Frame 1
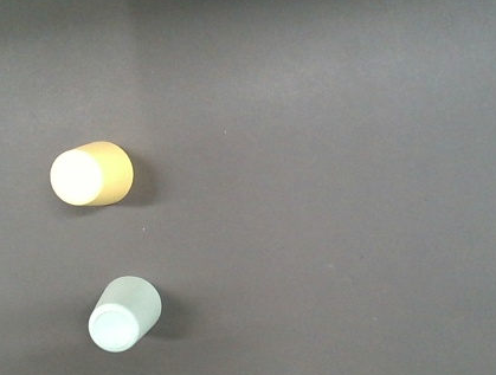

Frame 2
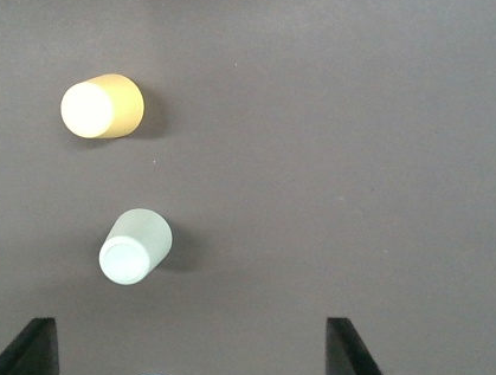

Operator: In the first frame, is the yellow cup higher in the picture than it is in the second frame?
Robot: no
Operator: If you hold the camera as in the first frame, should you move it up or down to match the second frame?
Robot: down
